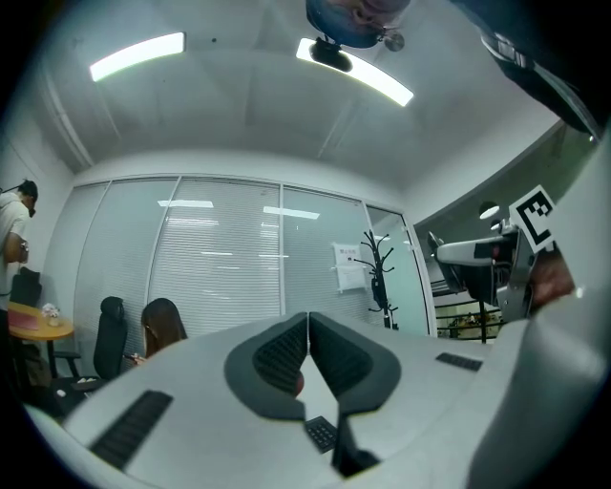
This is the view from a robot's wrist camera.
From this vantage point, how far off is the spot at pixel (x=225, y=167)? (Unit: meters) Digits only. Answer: 1.29
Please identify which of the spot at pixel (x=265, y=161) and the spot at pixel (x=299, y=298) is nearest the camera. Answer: spot at pixel (x=299, y=298)
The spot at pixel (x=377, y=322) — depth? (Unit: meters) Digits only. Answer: 1.26
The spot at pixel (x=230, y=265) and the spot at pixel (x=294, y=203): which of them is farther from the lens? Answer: spot at pixel (x=294, y=203)
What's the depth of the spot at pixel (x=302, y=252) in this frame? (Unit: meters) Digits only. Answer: 1.26
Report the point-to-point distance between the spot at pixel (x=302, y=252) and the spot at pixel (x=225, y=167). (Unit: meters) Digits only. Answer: 1.19
